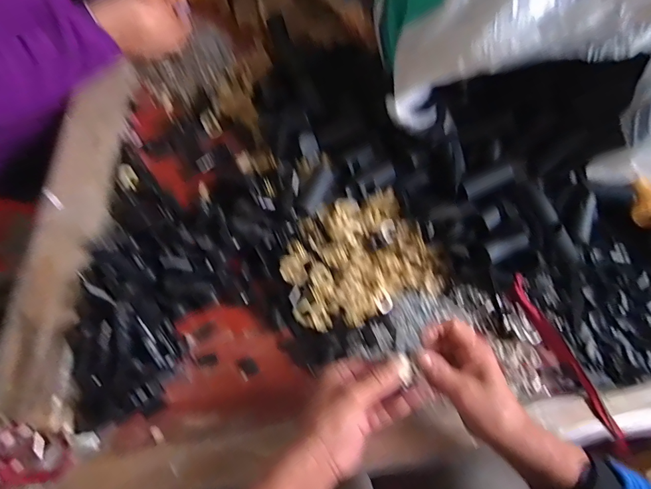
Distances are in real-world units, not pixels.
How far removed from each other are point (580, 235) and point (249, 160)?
44.2 centimetres

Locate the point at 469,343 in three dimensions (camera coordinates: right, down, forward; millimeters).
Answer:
(127, 88, 368)

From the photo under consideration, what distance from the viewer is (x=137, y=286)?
447 mm

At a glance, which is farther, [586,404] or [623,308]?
[623,308]

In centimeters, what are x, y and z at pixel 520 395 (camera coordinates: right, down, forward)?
(21.2, 16.5, 45.3)

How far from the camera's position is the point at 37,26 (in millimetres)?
576

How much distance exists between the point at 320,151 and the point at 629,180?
1.193 ft

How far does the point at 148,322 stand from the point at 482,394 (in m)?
0.327

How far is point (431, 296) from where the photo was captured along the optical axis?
504mm

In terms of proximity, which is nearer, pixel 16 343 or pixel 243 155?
pixel 16 343

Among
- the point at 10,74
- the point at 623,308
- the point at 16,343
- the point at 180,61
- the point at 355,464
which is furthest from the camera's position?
the point at 180,61

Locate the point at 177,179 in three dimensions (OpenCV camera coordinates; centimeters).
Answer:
(-20.6, -9.0, 57.5)

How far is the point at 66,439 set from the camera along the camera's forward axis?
39.2cm

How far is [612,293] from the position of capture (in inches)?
19.80

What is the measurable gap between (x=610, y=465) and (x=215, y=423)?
0.349m

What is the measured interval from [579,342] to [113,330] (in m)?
0.517

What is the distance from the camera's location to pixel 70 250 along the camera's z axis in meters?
0.482

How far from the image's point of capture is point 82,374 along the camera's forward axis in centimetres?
42.1

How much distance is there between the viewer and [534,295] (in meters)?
0.510

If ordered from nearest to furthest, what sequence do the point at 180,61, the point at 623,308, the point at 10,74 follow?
1. the point at 623,308
2. the point at 10,74
3. the point at 180,61

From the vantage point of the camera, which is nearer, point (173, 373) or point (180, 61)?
point (173, 373)

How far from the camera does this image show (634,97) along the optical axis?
1.435ft

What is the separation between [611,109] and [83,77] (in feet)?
2.271
